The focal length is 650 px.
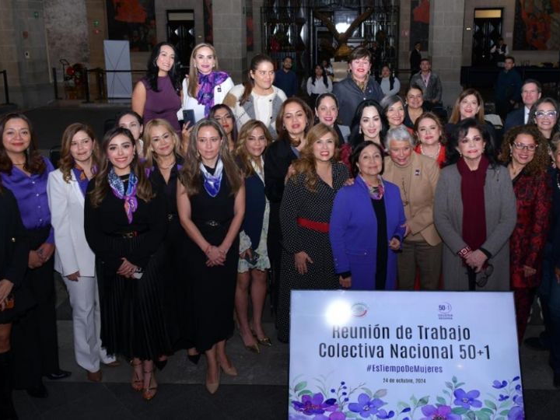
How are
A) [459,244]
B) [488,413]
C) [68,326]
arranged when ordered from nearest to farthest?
[488,413], [459,244], [68,326]

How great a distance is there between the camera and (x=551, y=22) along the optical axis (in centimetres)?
2449

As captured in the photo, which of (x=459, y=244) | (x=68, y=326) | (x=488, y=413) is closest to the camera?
(x=488, y=413)

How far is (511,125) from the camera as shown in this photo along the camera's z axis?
266 inches

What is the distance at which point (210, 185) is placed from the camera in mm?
4712

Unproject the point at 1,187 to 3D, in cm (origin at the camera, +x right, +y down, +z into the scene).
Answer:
(-175, -14, 422)

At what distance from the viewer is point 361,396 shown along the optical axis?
3476 mm

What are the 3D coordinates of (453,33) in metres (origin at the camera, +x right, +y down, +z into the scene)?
(4.58, -4.67, 17.10)

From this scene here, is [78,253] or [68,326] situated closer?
[78,253]

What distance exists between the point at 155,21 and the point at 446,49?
1296 centimetres

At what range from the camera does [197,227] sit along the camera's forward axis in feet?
15.5

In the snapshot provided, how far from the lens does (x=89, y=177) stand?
479cm

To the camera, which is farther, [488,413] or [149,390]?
[149,390]

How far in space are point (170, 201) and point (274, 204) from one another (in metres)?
0.96

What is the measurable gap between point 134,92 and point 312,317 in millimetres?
3632

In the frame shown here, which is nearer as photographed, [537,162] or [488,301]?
[488,301]

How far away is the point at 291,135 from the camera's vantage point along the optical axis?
5409 millimetres

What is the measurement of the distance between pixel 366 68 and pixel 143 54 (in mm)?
21160

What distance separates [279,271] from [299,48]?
63.1ft

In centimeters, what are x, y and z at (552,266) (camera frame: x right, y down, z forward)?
(202, 42, 474)

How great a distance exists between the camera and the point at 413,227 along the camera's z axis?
5038mm

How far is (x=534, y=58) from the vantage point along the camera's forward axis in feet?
81.6

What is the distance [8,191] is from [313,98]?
1175 centimetres
